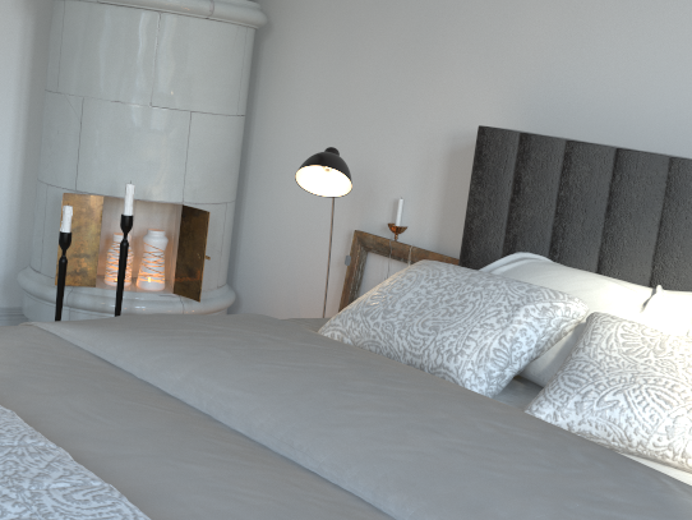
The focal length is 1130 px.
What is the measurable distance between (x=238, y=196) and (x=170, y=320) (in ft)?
6.89

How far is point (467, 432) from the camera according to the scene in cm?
174

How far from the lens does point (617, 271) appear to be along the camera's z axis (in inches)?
110

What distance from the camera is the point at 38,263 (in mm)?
4037

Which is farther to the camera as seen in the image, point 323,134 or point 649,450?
point 323,134

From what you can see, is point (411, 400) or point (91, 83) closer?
point (411, 400)

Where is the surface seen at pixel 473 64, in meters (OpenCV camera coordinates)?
(0.39, -0.60, 3.45)

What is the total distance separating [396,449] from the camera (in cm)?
166

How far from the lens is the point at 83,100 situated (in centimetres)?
385

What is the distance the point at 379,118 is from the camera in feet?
12.4

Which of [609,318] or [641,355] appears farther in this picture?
[609,318]

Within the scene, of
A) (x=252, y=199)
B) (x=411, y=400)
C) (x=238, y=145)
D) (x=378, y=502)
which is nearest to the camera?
(x=378, y=502)

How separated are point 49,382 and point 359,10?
7.50 ft

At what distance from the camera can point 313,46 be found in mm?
4080

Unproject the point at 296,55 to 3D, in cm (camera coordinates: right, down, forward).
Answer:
(-18, -74, 416)

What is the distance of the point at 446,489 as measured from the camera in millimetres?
1542

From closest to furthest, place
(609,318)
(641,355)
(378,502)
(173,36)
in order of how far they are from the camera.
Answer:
(378,502), (641,355), (609,318), (173,36)

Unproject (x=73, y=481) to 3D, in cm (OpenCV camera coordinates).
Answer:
(-32, 26, 136)

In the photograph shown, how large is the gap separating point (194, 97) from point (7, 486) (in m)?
2.68

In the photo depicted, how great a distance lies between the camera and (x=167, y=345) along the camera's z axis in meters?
2.11

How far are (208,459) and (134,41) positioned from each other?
95.3 inches

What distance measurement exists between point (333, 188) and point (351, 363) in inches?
45.2

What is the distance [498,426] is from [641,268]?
1.09 m
